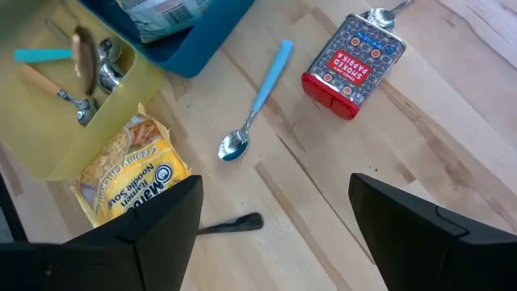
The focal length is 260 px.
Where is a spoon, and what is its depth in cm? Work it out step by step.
Position in the image: (232, 146)
Endpoints: (224, 160), (292, 49)
Size in pixels = √((292 - 224)² + (160 - 49)²) = 130 px
Real size ≈ 15.4 cm
Distance from the camera = focal length × real size / size in pixels = 260 × 15.4 / 130 = 30.8 cm
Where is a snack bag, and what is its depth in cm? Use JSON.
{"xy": [137, 166], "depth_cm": 29.2}
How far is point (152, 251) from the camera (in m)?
0.066
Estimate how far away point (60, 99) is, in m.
0.379
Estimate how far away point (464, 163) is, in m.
0.259
